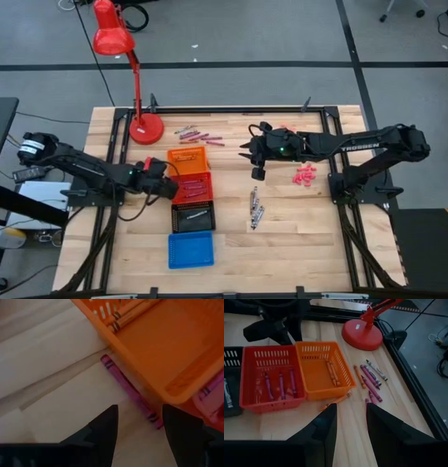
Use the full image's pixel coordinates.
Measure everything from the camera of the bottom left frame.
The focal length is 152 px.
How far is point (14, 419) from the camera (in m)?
0.128
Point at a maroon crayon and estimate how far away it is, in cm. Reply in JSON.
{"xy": [130, 392], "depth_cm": 13.4}
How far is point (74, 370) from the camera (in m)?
0.141
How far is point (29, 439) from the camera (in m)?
0.125
